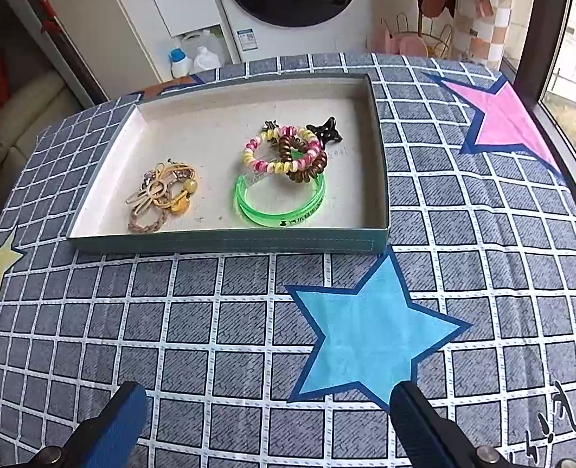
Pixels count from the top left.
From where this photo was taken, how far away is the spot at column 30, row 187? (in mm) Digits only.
401

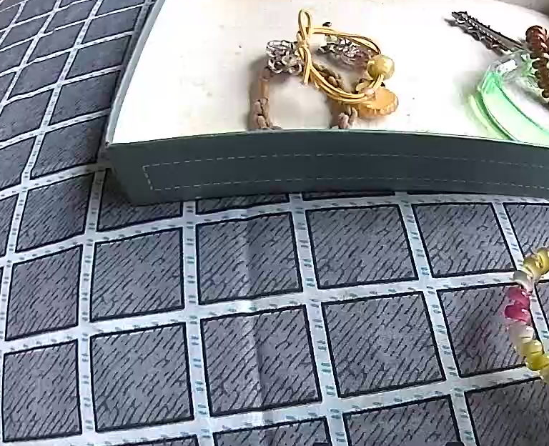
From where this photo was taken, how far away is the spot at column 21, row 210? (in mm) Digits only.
185

